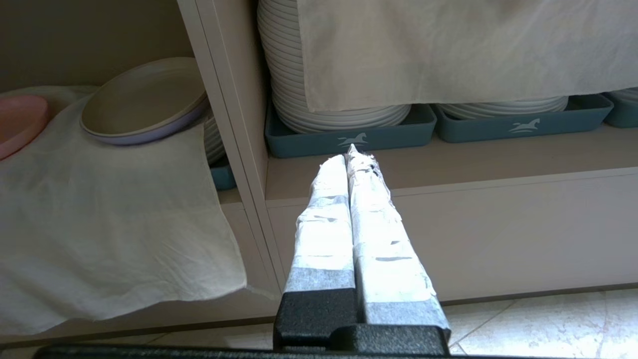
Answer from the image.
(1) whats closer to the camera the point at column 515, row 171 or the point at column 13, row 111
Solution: The point at column 515, row 171.
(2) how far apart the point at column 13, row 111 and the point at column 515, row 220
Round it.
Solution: 80 centimeters.
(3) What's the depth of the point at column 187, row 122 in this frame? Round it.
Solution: 40 centimeters.
